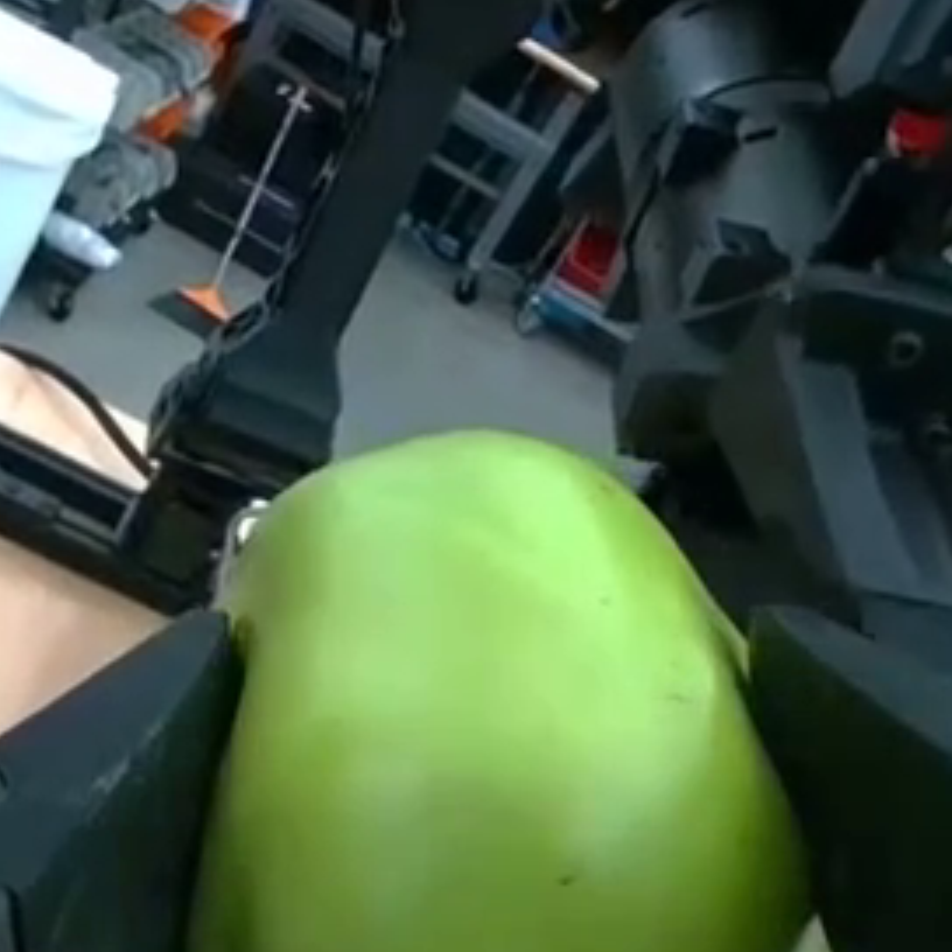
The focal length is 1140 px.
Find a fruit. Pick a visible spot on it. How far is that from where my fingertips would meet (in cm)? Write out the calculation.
Where the fingertips would meet: at (485, 651), depth ≈ 10.9 cm
Fruit: at (498, 736), depth ≈ 8.2 cm
Ahead = object depth − fingertip depth = 8.2 − 10.9 = -2.7 cm
Right of the fingertips ≈ -0.2 cm
Down from the fingertips ≈ 0.2 cm
Total distance = √(ahead² + right² + down²) = √((-2.7)² + (-0.2)² + 0.2²) = 2.7 cm
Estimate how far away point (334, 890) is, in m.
0.079
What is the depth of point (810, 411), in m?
0.154
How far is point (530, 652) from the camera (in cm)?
8.7
